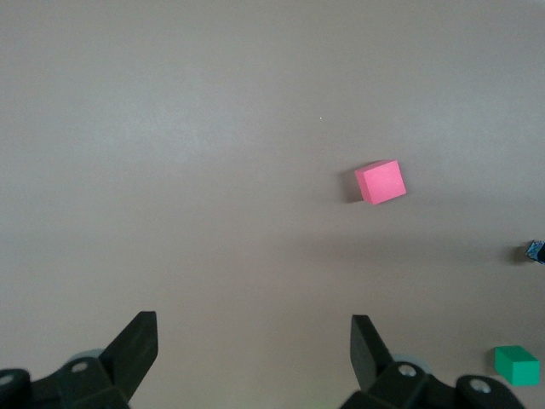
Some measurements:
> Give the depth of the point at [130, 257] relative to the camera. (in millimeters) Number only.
636
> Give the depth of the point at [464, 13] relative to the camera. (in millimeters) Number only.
565
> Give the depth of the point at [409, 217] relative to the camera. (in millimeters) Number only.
620
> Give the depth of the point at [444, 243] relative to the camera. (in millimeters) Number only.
627
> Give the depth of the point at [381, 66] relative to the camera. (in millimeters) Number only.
579
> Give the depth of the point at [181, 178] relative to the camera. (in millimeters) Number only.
612
